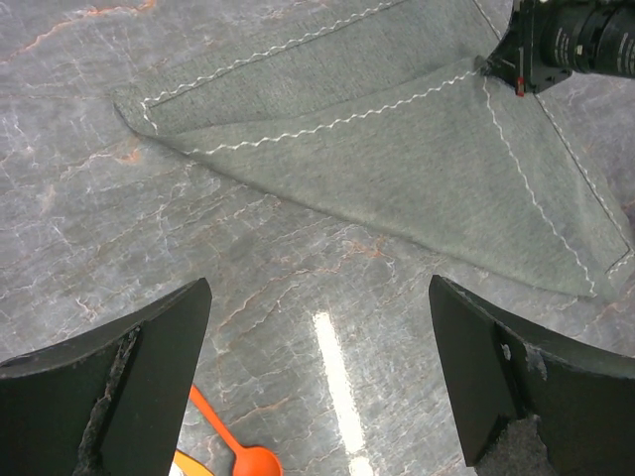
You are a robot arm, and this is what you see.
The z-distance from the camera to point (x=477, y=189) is 47.2 centimetres.
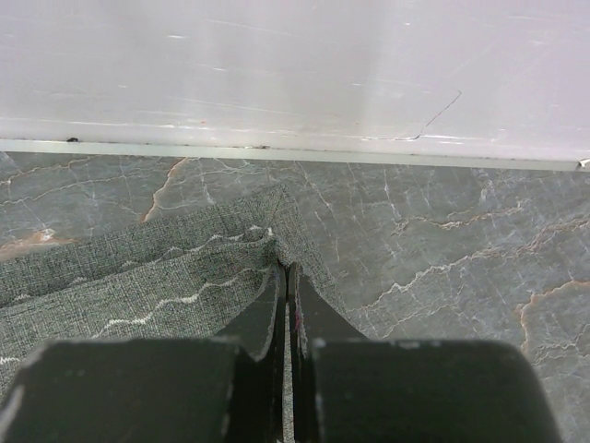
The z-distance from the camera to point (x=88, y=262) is 17.0 centimetres.
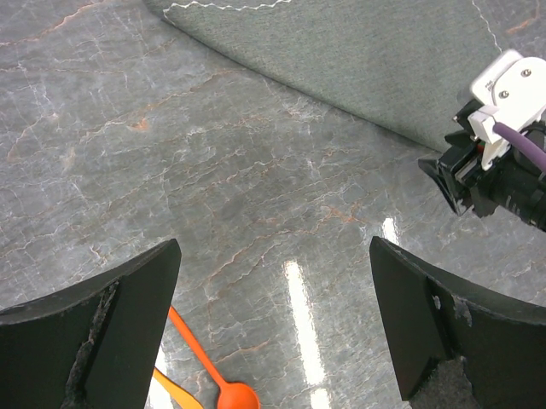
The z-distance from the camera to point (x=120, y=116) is 34.9 centimetres.
